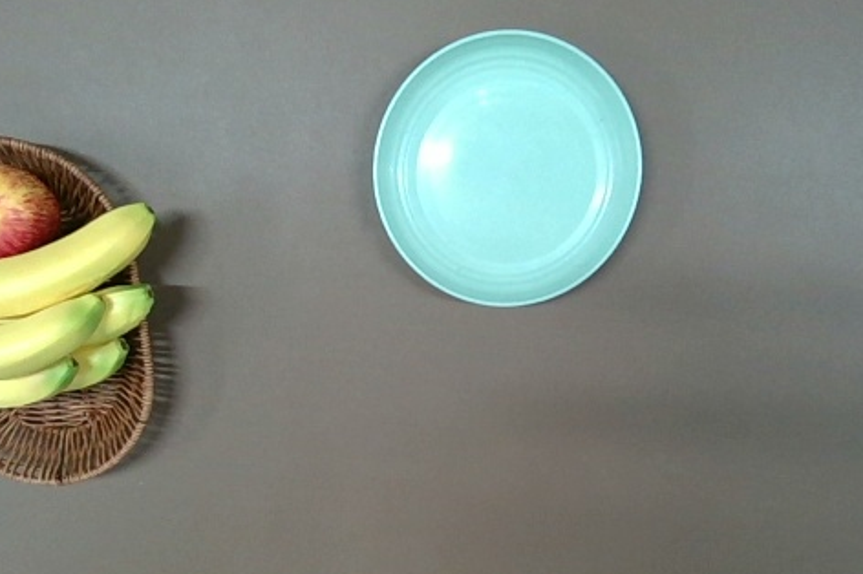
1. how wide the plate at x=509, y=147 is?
19.8 cm or so.
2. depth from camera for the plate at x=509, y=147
About 53.7 cm from the camera.
